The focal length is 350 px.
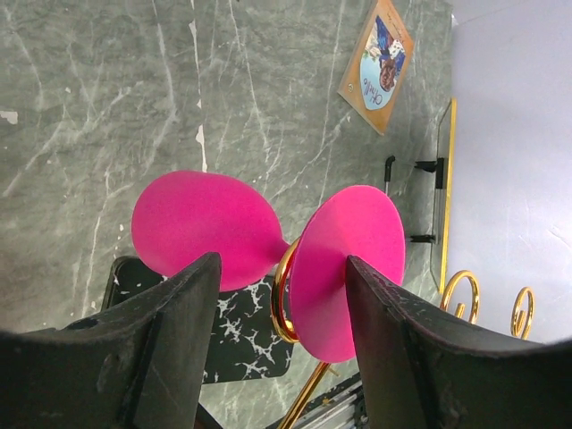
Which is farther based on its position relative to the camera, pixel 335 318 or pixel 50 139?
pixel 50 139

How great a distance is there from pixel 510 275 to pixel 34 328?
84.6 cm

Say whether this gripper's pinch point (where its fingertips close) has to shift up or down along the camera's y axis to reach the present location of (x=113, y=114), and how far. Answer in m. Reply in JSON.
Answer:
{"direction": "up", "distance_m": 0.122}

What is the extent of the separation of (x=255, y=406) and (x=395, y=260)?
422mm

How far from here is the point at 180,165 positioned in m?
0.399

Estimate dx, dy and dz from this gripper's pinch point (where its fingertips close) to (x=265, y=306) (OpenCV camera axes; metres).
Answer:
(-0.027, 0.100, 0.316)

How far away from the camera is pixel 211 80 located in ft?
1.355

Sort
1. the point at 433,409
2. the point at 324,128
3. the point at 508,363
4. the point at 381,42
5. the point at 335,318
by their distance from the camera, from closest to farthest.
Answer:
the point at 508,363 → the point at 433,409 → the point at 335,318 → the point at 324,128 → the point at 381,42

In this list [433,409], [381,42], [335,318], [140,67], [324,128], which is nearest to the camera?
[433,409]

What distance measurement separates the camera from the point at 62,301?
0.336 metres

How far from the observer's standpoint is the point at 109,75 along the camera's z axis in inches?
13.59

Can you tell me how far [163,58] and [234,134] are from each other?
115 millimetres

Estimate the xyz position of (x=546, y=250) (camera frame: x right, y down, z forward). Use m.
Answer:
(0.528, 0.068, 0.698)

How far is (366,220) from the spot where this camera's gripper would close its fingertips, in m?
0.039

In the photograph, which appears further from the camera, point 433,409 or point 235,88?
point 235,88

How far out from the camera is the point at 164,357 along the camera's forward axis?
0.081m

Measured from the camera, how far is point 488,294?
0.797m

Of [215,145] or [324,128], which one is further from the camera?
[324,128]

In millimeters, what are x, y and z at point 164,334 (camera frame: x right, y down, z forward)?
(-28, 27, 81)

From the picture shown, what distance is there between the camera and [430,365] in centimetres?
6.2

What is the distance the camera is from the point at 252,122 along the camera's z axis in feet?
1.487

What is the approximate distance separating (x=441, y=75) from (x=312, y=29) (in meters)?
0.374

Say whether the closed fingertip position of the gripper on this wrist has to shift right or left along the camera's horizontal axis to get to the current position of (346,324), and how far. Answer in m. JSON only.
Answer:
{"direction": "right", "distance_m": 0.025}

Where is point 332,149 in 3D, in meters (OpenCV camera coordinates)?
(0.073, -0.105, 0.548)

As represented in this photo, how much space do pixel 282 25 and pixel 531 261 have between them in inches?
26.53

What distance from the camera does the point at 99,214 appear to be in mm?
350

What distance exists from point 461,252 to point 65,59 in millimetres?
843
